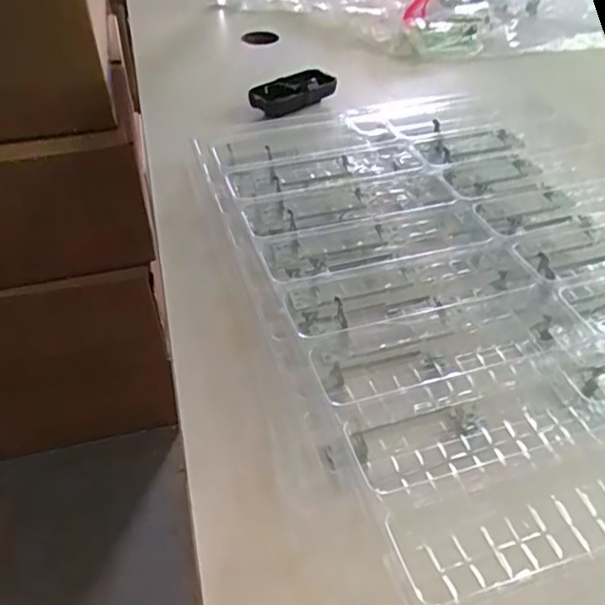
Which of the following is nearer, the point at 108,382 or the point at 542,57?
the point at 542,57

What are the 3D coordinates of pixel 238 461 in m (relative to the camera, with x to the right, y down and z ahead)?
(-0.040, 0.099, 0.364)

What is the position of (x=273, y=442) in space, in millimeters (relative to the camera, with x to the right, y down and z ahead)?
(-18, 87, 365)

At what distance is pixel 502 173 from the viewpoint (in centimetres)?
51.7

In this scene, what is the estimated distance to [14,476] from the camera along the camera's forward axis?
45.47 inches

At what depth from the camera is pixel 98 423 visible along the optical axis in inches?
46.11

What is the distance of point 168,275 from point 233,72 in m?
0.40

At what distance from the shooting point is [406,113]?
23.32 inches

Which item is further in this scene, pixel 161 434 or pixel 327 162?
pixel 161 434

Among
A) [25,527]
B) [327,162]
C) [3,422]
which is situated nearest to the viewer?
[327,162]

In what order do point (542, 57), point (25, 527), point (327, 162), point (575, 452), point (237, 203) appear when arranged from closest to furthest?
point (575, 452) < point (237, 203) < point (327, 162) < point (542, 57) < point (25, 527)

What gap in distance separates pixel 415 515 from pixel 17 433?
1.00m

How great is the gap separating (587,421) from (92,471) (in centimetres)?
104.0

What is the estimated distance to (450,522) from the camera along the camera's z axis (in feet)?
0.95

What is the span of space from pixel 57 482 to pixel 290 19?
0.96 m

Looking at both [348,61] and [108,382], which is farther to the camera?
[108,382]

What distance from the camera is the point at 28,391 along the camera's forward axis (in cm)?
103.9

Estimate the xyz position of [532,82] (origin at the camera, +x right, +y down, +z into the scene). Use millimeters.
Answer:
(291, -278, 741)

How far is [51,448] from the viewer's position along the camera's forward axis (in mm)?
1181

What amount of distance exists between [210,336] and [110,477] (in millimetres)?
842

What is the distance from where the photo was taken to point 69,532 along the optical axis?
3.893 feet

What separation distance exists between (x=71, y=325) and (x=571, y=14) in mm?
931

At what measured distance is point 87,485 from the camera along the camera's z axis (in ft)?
3.81
